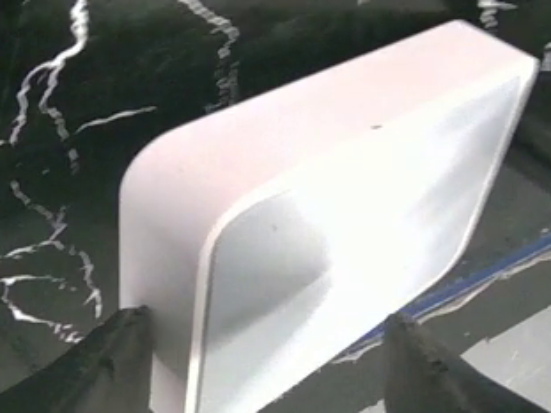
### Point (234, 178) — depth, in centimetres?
12.6

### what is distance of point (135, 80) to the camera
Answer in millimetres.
155

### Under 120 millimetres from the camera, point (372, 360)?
No.

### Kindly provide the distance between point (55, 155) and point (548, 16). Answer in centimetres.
13.7

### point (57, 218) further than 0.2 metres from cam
No.

